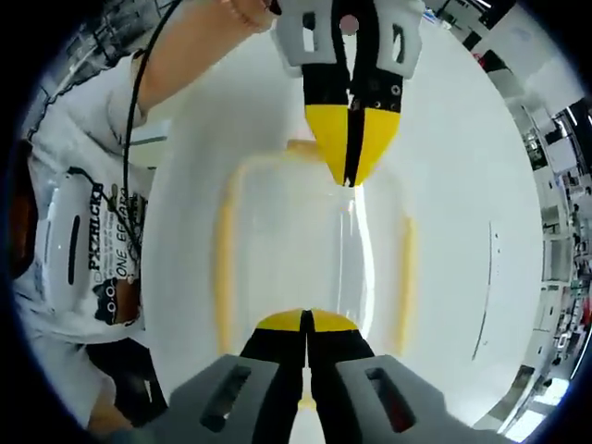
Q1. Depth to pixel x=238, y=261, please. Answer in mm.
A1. About 186mm

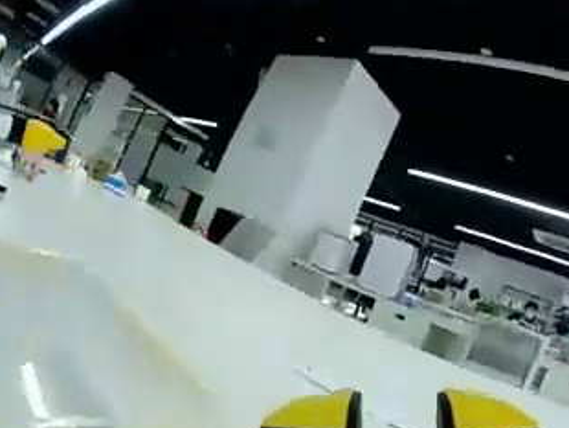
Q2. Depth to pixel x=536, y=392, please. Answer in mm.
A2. About 1649mm

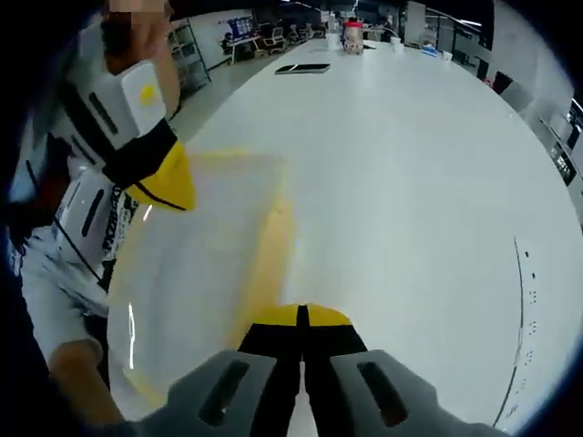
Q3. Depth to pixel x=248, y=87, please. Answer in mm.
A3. About 423mm

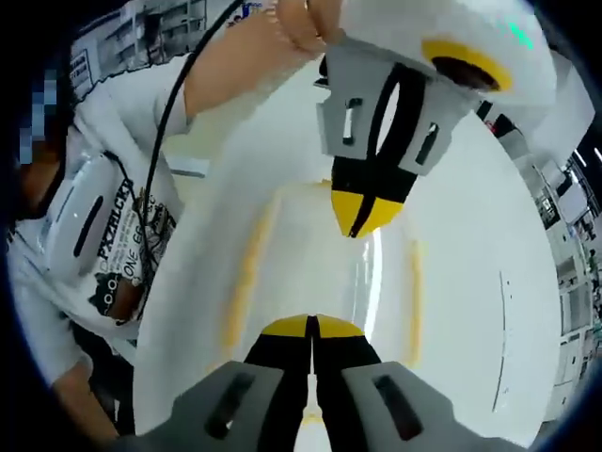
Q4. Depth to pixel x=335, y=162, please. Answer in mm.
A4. About 107mm

